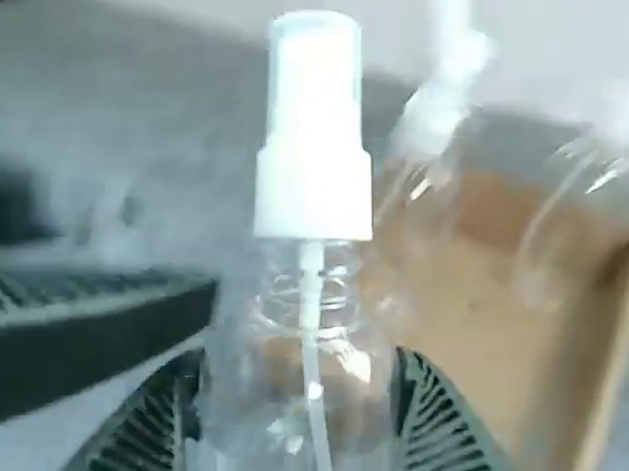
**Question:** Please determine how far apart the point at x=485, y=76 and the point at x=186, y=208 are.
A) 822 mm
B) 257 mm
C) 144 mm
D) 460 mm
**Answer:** B) 257 mm

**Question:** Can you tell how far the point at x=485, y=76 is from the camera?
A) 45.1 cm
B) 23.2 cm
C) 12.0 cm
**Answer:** A) 45.1 cm

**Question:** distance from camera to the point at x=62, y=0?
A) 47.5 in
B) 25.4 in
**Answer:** B) 25.4 in

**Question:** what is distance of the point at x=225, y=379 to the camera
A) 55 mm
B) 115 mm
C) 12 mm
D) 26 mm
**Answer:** B) 115 mm

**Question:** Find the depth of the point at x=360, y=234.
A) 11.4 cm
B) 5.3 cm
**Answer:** A) 11.4 cm

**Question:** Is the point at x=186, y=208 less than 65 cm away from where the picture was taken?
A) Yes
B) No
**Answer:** A) Yes

